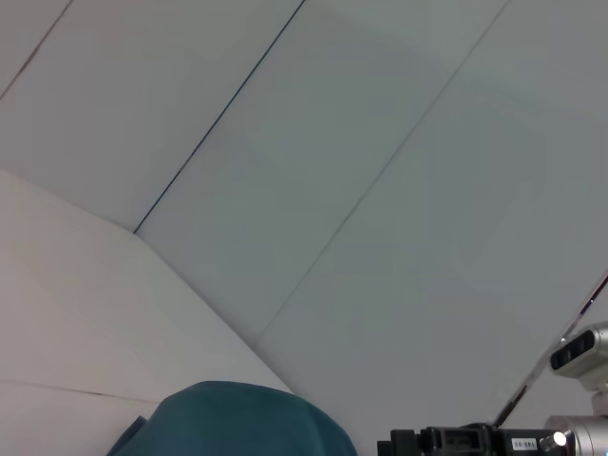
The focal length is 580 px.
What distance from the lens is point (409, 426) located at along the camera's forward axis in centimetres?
85.0

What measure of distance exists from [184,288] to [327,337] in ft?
0.974

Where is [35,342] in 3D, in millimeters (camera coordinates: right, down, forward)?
(-229, 97, 511)

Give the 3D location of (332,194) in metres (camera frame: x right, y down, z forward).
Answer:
(0.065, -0.069, 1.055)

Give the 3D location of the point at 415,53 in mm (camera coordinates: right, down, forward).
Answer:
(218, -329, 1073)

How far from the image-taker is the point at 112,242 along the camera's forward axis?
1029 millimetres

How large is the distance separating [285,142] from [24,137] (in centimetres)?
46.3

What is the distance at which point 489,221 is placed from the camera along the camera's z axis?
90.5 cm

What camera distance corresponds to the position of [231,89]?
4.016 ft

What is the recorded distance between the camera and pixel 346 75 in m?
1.129

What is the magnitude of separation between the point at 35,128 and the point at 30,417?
679 mm

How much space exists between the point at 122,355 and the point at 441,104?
0.691 metres

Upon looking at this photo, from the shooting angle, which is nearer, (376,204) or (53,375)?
(53,375)

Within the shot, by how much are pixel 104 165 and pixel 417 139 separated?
58.0 centimetres

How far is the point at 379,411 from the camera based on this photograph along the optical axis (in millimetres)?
880

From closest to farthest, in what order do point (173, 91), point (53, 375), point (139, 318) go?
1. point (53, 375)
2. point (139, 318)
3. point (173, 91)

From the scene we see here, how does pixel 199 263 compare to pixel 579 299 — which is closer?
pixel 579 299

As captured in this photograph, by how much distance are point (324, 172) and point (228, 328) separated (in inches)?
13.21

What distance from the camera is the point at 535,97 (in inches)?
37.02

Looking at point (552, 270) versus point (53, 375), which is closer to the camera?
point (53, 375)

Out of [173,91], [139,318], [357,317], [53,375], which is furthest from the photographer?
[173,91]

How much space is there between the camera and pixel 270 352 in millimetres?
1004

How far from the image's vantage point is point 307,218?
41.79 inches
